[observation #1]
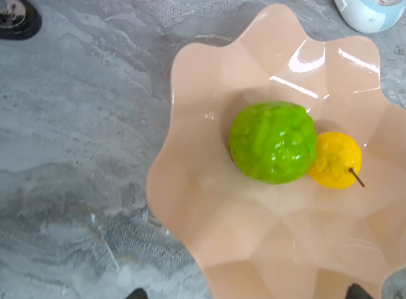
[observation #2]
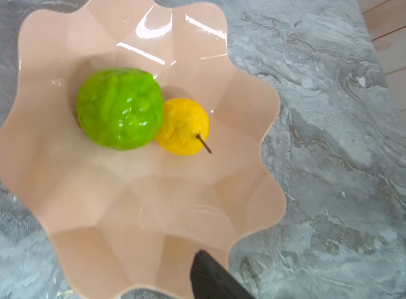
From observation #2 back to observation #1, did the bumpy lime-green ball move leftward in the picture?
no
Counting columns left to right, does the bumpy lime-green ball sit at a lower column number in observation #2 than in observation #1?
yes
